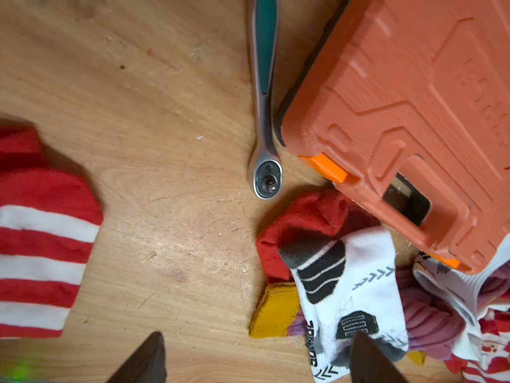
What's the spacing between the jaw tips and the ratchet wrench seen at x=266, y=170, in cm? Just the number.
13
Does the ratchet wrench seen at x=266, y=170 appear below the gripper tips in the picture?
no
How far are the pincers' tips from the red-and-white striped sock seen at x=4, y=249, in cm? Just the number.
17
